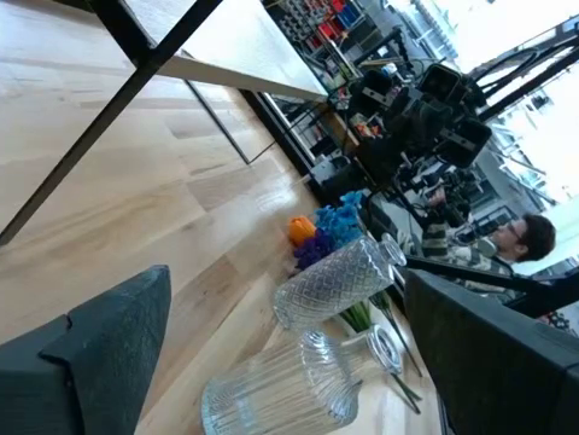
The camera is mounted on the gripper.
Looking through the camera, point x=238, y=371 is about 26.0cm away.
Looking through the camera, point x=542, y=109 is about 333.1cm away.
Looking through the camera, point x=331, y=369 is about 22.6cm away.
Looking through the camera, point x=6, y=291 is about 19.4cm away.
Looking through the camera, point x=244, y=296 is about 36.3cm away.
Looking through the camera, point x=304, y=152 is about 73.6cm away.
